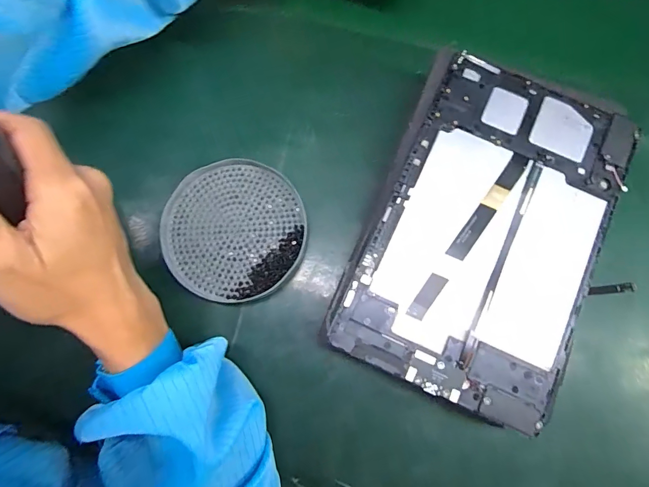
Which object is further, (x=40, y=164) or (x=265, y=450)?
(x=265, y=450)

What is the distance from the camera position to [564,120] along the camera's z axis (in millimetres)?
295

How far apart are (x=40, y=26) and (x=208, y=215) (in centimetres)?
16.6

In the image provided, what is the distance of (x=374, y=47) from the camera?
14.53 inches

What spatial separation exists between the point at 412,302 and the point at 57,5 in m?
0.311

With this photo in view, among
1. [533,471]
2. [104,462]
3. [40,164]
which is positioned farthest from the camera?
[533,471]

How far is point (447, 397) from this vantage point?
0.855 feet

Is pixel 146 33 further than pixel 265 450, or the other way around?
pixel 146 33

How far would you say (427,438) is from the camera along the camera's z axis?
307mm

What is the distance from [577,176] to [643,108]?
0.137 meters

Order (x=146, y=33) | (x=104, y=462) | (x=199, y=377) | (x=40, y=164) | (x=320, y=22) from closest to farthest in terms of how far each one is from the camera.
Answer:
(x=40, y=164)
(x=199, y=377)
(x=104, y=462)
(x=146, y=33)
(x=320, y=22)

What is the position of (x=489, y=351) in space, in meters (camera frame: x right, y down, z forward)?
(0.111, 0.073, 0.266)

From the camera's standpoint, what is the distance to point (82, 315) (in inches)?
8.58

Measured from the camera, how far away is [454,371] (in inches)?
10.43

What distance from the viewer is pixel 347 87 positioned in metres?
0.356

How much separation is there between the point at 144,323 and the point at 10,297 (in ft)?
0.223

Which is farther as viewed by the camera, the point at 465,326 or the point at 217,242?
the point at 217,242

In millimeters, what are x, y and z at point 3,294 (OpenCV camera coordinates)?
(-151, 24, 195)

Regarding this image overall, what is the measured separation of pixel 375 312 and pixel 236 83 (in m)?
0.247

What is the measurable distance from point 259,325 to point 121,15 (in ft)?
0.847

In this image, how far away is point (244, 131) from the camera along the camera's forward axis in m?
0.361

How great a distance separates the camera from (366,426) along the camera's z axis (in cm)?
31.3

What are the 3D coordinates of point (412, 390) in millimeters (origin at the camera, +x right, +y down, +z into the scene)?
(70, 116, 313)
